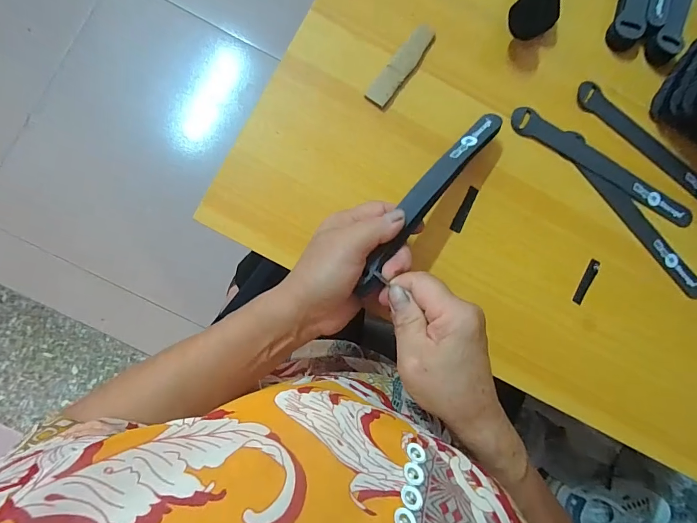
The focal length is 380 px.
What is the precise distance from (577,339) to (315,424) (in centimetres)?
27.3

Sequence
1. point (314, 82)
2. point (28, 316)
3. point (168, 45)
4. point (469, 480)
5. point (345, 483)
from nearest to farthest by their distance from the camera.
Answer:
1. point (345, 483)
2. point (469, 480)
3. point (314, 82)
4. point (28, 316)
5. point (168, 45)

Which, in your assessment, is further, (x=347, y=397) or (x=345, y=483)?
(x=347, y=397)

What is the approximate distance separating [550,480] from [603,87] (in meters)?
0.790

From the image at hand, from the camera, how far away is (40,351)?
0.797 m

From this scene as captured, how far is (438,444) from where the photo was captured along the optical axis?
0.229 metres

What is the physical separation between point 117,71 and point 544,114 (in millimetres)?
974

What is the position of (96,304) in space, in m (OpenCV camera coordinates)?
(-0.546, 0.093, 0.814)

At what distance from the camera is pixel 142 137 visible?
975 millimetres

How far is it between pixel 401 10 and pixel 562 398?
0.384 metres

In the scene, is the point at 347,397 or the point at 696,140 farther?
the point at 696,140

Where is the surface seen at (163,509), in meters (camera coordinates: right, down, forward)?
(-0.075, 0.100, 0.152)

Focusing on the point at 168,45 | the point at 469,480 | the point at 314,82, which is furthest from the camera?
the point at 168,45

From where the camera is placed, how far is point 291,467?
0.181 meters

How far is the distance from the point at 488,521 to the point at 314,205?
25.4 cm

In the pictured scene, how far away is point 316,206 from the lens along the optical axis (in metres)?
0.336

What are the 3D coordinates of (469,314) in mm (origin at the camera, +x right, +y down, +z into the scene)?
(75, 33, 232)

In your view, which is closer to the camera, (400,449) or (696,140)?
(400,449)

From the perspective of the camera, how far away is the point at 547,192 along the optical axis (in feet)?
1.141

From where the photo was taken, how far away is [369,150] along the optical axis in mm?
338

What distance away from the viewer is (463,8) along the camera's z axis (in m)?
0.347

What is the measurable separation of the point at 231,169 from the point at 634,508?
986mm

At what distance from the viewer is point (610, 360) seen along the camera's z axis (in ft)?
1.154
